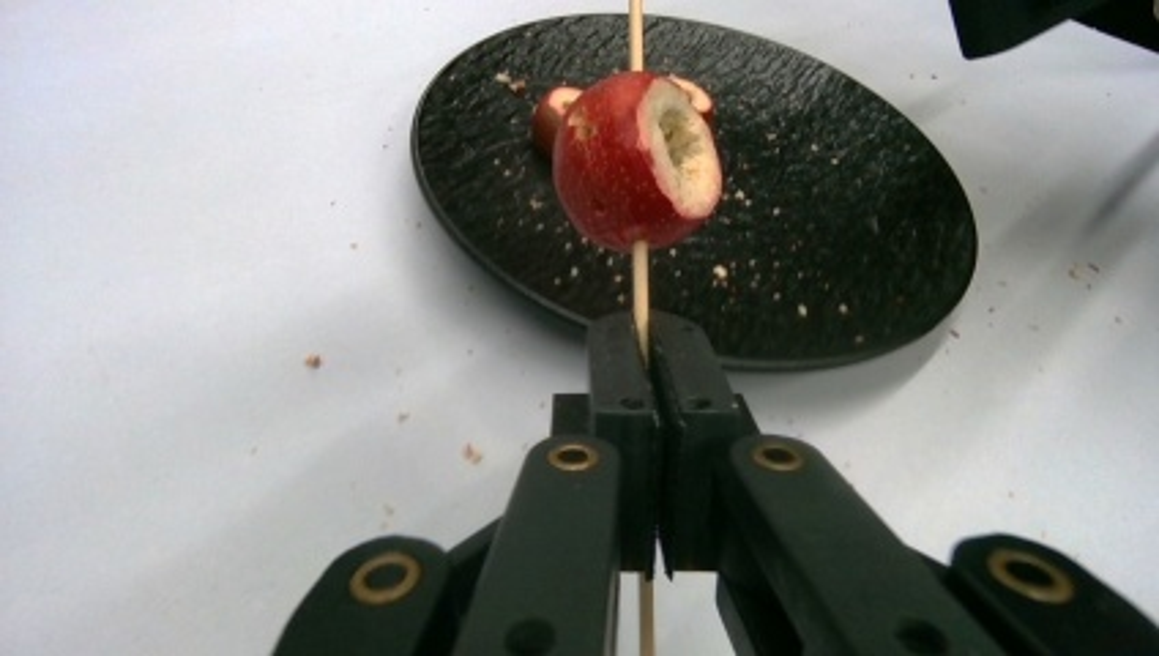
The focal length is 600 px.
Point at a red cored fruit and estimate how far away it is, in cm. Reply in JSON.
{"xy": [632, 162], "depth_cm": 8.2}
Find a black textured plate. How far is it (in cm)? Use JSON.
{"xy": [824, 271], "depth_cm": 20.4}
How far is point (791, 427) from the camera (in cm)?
17.6
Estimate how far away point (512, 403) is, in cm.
17.0
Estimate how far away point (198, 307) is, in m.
0.177
